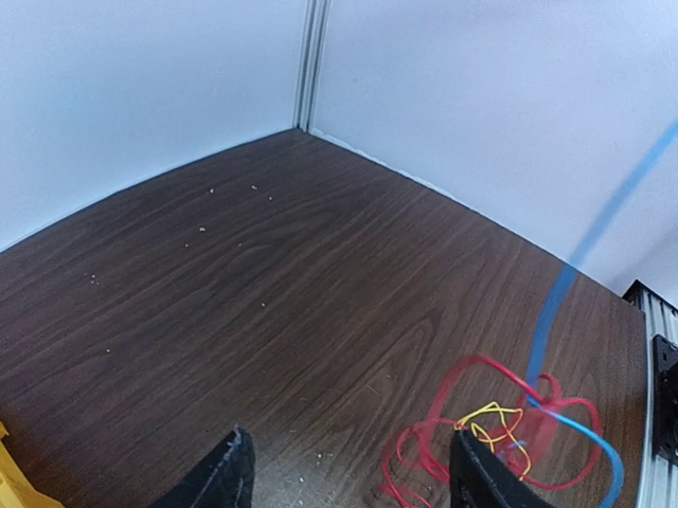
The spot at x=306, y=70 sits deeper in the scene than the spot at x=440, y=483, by 0.405 m.
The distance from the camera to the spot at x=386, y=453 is 0.235 m.
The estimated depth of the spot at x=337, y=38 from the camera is 0.578 m.
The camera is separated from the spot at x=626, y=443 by 0.249 m.
